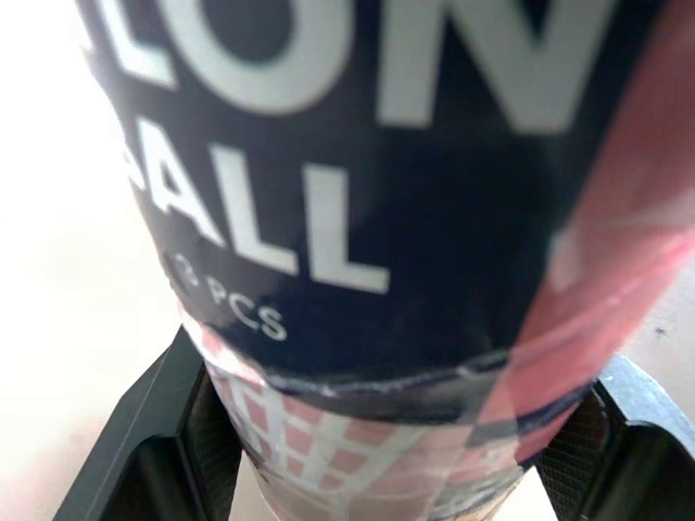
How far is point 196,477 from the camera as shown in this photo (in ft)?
0.202

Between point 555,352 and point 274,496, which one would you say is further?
point 274,496

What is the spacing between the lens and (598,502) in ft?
0.208

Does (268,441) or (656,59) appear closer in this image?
(656,59)

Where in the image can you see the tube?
[390,216]

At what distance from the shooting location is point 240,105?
3.5 centimetres

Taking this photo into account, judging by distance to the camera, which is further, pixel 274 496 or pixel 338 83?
pixel 274 496

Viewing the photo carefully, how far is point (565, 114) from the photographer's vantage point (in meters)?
0.033

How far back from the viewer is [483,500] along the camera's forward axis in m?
0.066

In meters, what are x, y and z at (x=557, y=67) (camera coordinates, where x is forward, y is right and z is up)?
(0.031, 0.015, 0.014)

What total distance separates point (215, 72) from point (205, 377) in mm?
47

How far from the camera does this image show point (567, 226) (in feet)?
0.123

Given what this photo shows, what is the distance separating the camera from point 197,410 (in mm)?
61

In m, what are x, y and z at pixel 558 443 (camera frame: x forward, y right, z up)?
(0.070, 0.035, -0.031)

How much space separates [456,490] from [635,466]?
25 mm

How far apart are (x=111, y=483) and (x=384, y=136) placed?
5.4 cm

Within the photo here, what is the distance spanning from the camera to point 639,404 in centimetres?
6.1

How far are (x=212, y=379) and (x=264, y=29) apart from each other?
0.048 meters
